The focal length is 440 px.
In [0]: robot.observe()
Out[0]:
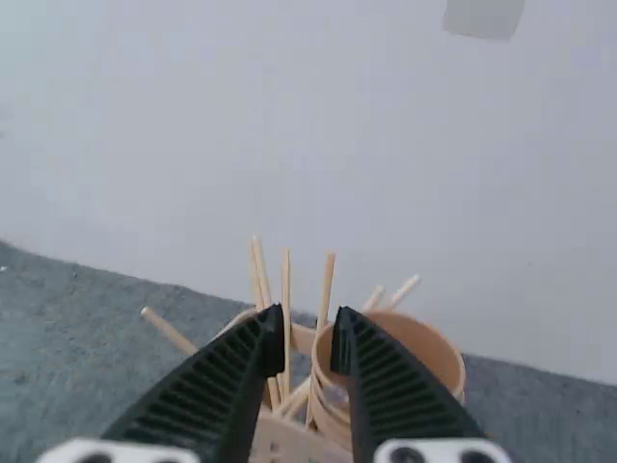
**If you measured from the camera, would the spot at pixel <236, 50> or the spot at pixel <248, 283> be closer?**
The spot at pixel <236, 50>.

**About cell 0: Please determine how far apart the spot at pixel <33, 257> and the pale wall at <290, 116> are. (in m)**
0.452 m.

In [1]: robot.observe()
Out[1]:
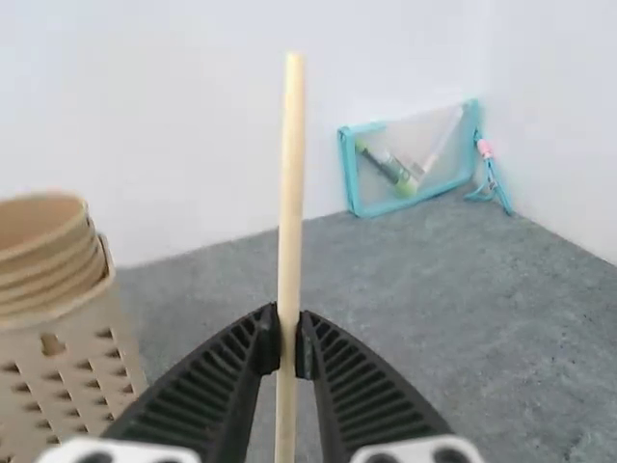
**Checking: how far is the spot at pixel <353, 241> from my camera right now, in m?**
0.497 m.

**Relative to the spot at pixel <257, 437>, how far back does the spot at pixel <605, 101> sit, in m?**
0.143 m.

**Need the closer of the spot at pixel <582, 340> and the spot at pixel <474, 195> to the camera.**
The spot at pixel <582, 340>.

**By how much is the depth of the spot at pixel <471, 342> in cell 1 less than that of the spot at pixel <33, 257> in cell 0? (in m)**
0.264 m.

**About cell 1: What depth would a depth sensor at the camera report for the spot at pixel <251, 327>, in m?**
0.117 m.

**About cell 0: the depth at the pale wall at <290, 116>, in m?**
0.426 m.

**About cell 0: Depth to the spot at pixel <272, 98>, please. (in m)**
0.422 m.

